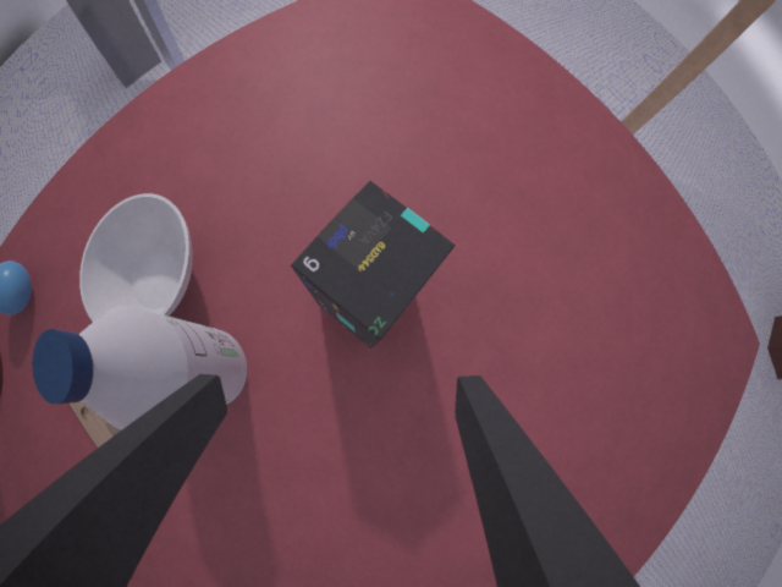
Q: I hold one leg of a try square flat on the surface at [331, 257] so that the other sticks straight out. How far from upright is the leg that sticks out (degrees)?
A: 0
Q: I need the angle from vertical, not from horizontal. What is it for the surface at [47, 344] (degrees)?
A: 90
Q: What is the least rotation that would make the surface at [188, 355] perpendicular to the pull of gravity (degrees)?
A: 90
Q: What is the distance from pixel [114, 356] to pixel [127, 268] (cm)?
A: 19
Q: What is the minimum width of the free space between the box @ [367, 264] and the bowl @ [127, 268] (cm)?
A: 10
